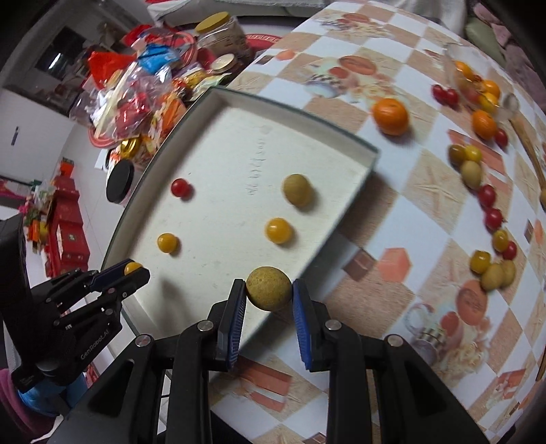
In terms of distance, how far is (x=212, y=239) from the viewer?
207mm

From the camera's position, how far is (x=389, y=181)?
0.545 feet

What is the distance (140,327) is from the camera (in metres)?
0.201

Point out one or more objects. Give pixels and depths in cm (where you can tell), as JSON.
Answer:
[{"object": "bigger rough tan round fruit", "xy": [269, 288], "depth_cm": 11.1}, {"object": "tablecloth", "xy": [392, 307], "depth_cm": 15.2}, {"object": "glass bowl", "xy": [478, 82]}, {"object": "orange mandarin", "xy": [390, 116], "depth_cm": 14.5}]

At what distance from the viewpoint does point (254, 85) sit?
0.751ft

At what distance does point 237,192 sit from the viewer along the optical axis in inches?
8.10

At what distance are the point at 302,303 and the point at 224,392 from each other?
18.8cm

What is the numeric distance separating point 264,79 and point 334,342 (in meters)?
0.293

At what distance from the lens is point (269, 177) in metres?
0.198

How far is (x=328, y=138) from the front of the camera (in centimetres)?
17.5

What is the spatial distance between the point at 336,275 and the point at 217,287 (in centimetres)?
11.3

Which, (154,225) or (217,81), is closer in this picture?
(154,225)

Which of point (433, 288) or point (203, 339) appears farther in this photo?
point (433, 288)

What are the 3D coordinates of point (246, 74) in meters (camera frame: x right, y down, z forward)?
(-0.031, -0.226, 0.238)

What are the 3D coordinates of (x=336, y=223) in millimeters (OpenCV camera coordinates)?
(50, -7, 147)

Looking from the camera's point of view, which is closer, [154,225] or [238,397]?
[238,397]

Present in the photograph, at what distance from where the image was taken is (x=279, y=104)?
0.576 feet

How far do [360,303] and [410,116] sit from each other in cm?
20.1
